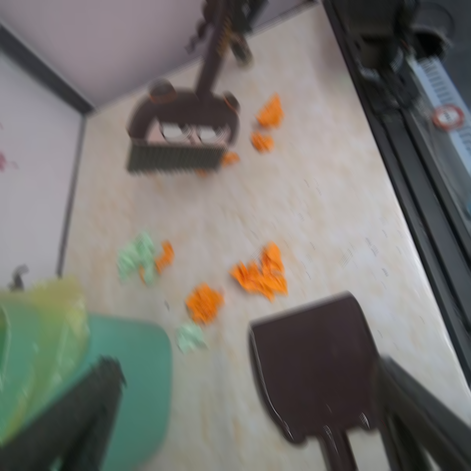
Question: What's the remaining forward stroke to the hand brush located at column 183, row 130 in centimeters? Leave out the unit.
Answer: 29.1

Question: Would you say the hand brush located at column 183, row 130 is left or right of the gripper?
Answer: left

